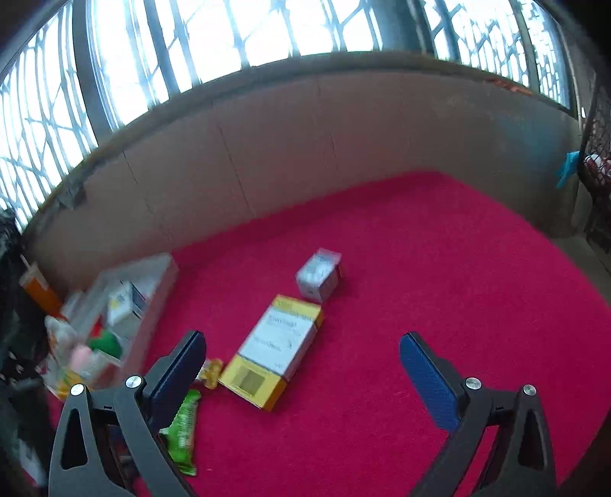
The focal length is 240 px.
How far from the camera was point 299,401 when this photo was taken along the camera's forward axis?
7.31 inches

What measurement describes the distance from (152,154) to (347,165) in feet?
1.26

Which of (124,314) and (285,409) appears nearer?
(285,409)

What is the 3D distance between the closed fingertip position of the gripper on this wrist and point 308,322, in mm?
98

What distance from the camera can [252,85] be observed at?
1.136ft

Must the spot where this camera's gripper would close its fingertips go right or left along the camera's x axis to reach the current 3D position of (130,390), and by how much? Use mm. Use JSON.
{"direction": "left", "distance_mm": 58}

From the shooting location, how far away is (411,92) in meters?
0.37

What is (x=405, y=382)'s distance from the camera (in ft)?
0.57

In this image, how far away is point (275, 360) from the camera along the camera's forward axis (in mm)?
199

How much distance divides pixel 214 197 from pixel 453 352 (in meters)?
0.45

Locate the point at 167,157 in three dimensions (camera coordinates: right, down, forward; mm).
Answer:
(-250, -194, 352)

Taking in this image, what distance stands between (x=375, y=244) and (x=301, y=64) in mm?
378

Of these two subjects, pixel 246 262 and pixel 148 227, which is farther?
pixel 148 227

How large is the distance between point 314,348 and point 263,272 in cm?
14.9

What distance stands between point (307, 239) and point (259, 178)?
0.16 meters

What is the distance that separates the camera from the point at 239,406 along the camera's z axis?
0.19 metres

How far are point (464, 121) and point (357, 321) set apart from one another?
1.938 ft

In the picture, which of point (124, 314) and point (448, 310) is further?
point (124, 314)

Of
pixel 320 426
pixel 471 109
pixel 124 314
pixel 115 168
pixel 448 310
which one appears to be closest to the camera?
pixel 320 426

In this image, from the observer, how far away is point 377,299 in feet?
0.82

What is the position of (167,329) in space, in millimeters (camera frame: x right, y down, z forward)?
(-196, 97, 293)

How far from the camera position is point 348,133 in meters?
0.41

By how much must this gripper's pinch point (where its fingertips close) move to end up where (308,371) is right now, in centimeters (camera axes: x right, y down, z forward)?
(0.5, 6.7, 7.9)

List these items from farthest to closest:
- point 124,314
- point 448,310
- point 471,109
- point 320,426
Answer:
point 471,109
point 124,314
point 448,310
point 320,426

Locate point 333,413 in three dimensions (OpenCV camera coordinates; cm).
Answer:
(2.6, 12.9, 17.0)

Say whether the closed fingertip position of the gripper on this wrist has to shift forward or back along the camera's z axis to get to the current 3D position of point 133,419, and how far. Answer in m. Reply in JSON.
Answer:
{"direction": "back", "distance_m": 0.087}

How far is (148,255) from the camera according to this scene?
1.472ft
